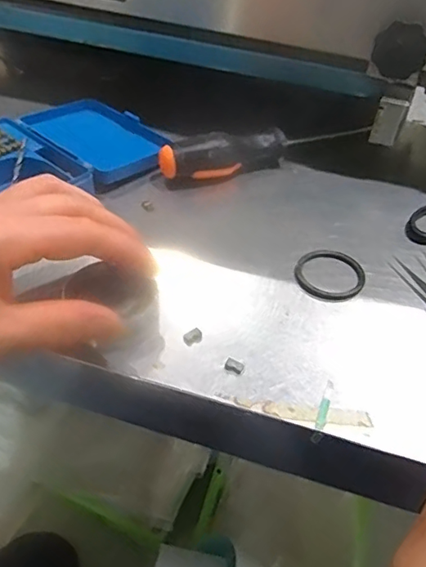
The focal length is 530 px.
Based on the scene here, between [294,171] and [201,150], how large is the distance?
80 millimetres

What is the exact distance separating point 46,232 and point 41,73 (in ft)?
1.39

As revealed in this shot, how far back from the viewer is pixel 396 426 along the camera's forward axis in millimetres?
245

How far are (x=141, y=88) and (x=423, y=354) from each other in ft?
1.28

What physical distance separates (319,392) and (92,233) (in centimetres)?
13.5

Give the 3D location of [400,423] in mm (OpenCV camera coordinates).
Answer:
(88, 66, 245)

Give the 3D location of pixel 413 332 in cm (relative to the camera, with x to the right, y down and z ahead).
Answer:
(11.0, 2.7, 28.9)

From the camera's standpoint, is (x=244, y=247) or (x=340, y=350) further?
(x=244, y=247)

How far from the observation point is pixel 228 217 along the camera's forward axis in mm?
363

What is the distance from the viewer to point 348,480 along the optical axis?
0.937ft

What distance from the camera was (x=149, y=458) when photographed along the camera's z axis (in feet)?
2.27

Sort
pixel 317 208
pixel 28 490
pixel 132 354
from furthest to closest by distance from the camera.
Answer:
pixel 28 490 → pixel 317 208 → pixel 132 354

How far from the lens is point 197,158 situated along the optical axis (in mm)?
372

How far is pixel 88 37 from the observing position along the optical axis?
464mm

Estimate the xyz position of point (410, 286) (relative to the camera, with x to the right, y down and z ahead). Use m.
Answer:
(0.118, 0.002, 0.315)

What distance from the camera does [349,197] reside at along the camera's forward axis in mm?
389

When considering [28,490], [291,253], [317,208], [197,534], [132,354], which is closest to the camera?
[132,354]

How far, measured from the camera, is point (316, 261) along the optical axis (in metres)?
0.33

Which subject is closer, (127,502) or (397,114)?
(397,114)

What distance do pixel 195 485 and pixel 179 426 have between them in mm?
434

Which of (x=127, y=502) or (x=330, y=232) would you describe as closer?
(x=330, y=232)

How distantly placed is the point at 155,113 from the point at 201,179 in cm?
20.3

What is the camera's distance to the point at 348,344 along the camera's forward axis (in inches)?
11.20
